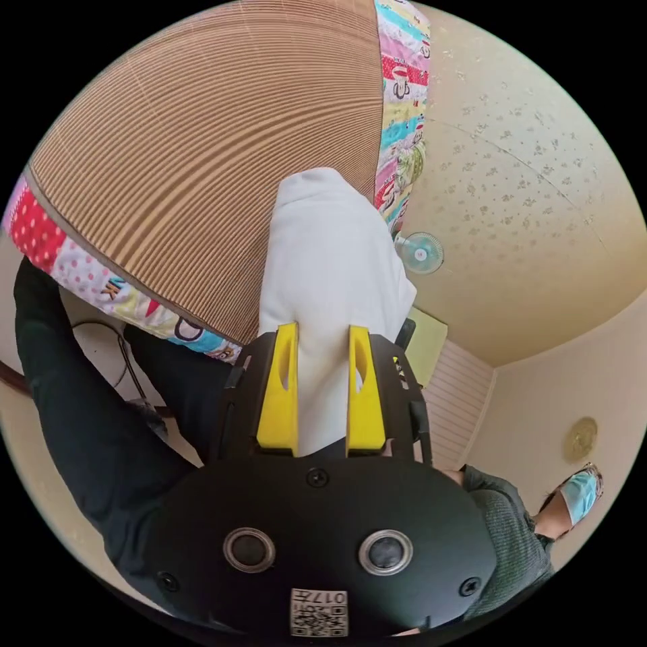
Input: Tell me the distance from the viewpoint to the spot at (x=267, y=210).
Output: 28.6 cm from the camera.
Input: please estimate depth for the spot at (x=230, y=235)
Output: 25.4 cm from the camera.
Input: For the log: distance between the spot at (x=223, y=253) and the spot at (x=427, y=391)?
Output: 302.4 cm
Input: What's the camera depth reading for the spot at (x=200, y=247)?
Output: The depth is 21.8 cm.
